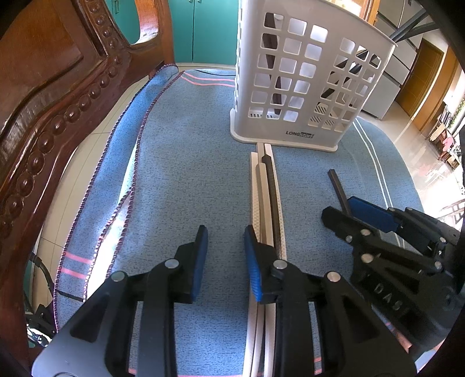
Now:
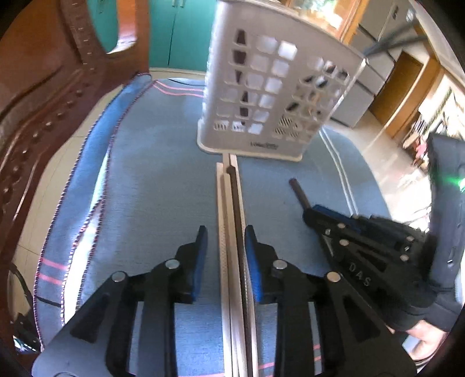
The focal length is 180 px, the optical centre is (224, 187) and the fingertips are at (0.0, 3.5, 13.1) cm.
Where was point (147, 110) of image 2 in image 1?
[175, 100]
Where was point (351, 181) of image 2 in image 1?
[386, 173]
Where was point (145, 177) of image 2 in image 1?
[176, 167]
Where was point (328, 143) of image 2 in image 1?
[362, 133]
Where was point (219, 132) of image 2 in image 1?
[253, 119]
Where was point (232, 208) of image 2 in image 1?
[268, 199]
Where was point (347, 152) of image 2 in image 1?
[380, 143]
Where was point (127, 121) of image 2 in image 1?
[156, 112]
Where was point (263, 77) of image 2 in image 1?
[296, 62]
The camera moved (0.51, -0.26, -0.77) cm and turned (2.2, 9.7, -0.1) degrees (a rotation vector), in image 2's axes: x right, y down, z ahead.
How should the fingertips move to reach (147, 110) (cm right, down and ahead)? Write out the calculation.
In image 1: (175, 100)
Lens distortion: too large to triangulate
Estimated depth ≈ 18.7 cm
Right of the camera ≈ -9.3 cm
Down from the camera ≈ -9.3 cm
Offset = (right, down, depth) - fingertips = (-9.3, -9.3, 18.7) - (0.0, 3.5, 13.1) = (-9.3, -12.8, 5.6) cm
Between the fingers? no
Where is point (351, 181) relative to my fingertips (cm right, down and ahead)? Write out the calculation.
In image 1: (386, 173)
Lens distortion: too large to triangulate
Estimated depth ≈ 21.2 cm
Right of the camera ≈ 18.4 cm
Down from the camera ≈ -0.8 cm
Offset = (right, down, depth) - fingertips = (18.4, -0.8, 21.2) - (0.0, 3.5, 13.1) = (18.4, -4.3, 8.1) cm
Between the fingers? no
